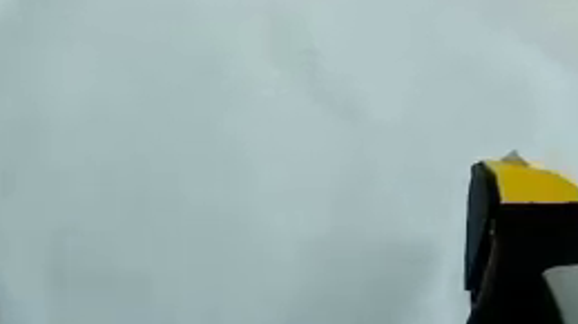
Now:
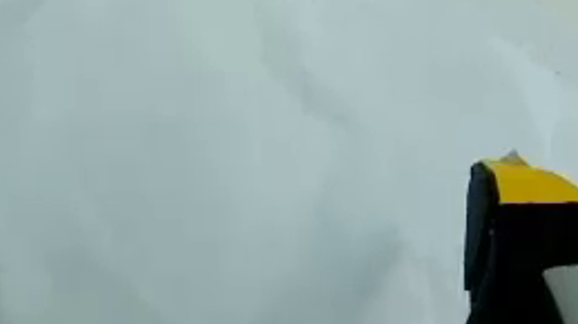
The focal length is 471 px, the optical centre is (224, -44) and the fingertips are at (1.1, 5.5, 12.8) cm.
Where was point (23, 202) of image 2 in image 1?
[29, 206]
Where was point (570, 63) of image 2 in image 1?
out of view
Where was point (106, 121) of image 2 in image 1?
[117, 127]
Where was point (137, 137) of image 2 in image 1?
[149, 144]
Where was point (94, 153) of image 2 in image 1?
[105, 159]
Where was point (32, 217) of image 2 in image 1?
[40, 226]
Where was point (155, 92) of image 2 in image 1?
[167, 98]
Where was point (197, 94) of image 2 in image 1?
[210, 101]
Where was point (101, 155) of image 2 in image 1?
[112, 161]
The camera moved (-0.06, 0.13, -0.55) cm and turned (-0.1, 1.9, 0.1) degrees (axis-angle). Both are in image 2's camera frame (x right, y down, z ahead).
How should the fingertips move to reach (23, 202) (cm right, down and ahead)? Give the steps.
In image 1: (29, 206)
Lens distortion: too large to triangulate
Depth ≈ 14.5 cm
Right of the camera ≈ -7.4 cm
Down from the camera ≈ 9.0 cm
From the fingertips = (right, down, depth) - fingertips = (-7.4, 9.0, 14.5) - (1.1, 5.5, 12.8) = (-8.5, 3.5, 1.7) cm
Is that point where the fingertips would close? no
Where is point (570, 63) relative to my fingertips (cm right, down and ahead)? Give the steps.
In image 1: out of view, so can't triangulate
Depth ≈ 21.4 cm
Right of the camera ≈ 20.1 cm
Down from the camera ≈ 6.2 cm
From the fingertips = (right, down, depth) - fingertips = (20.1, 6.2, 21.4) - (1.1, 5.5, 12.8) = (19.0, 0.7, 8.6) cm
Is that point where the fingertips would close? no
